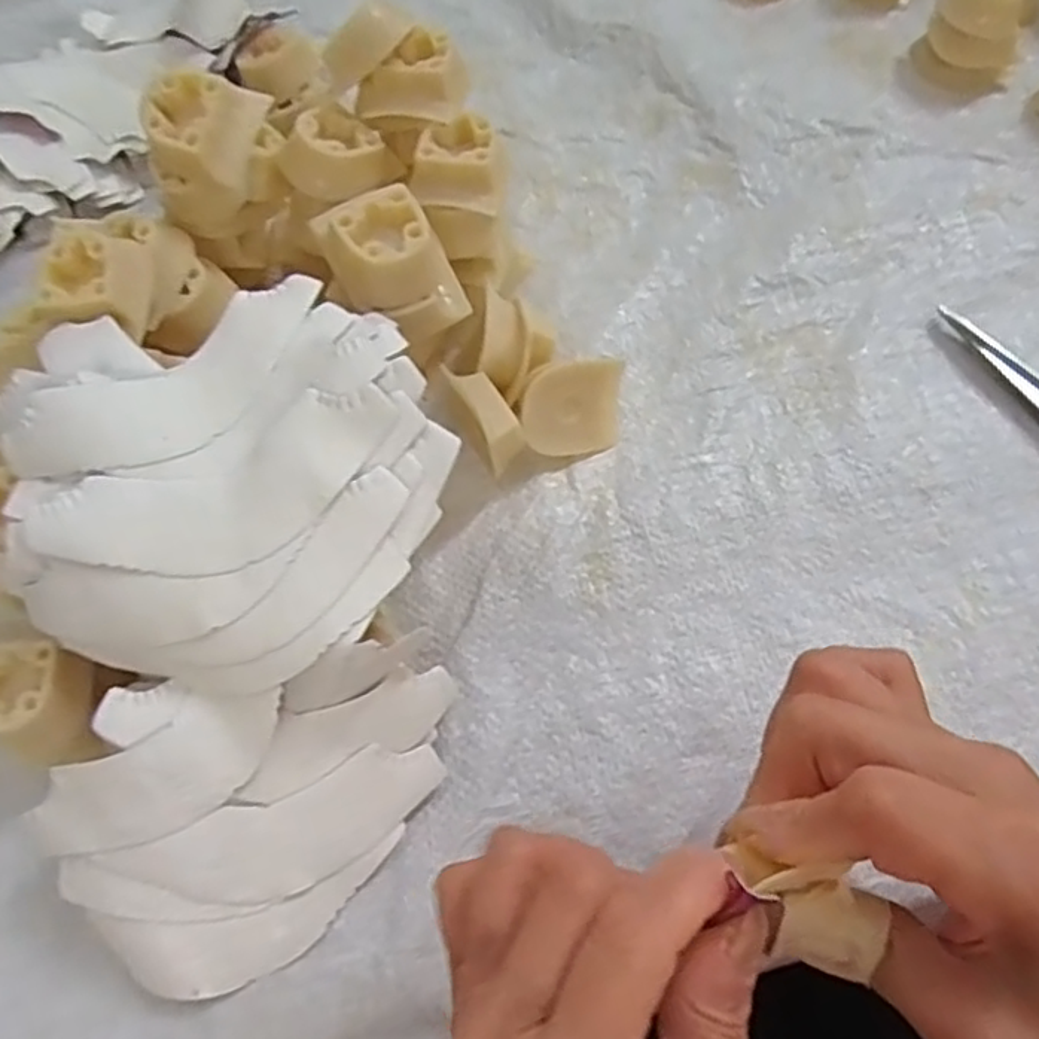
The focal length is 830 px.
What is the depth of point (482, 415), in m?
0.328
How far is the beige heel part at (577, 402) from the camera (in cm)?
34.0
